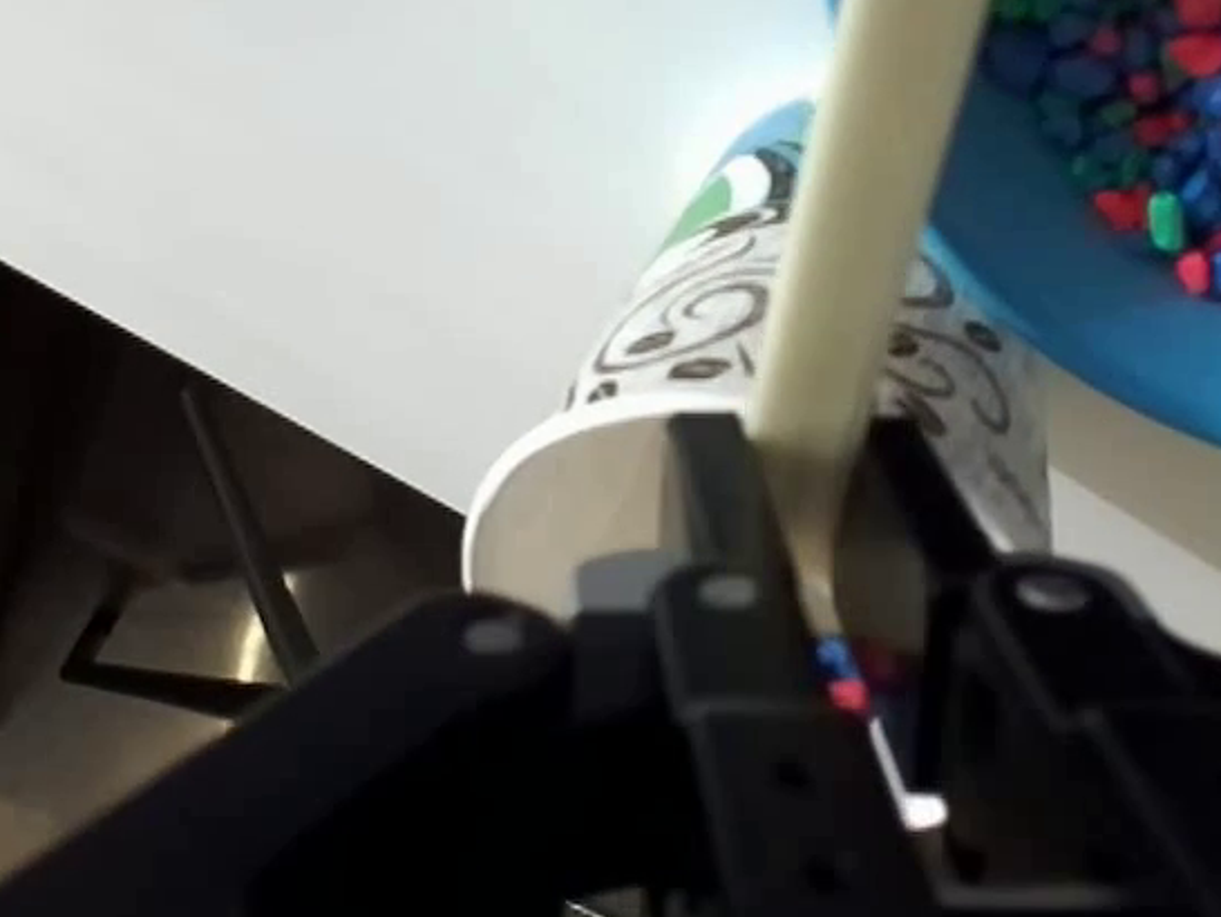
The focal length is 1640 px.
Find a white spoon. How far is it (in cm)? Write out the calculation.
Position in the image: (888, 108)
Edges: (795, 196), (925, 227)
Span in the image = sqrt((925 - 795)^2 + (227 - 196)^2) = 134 px
Physical span: about 1.2 cm
Depth = focal length * physical span / span in the image = 1640 * 1.2 / 134 = 14.7 cm
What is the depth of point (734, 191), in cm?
27.5
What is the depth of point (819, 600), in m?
0.17
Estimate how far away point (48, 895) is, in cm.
9.3
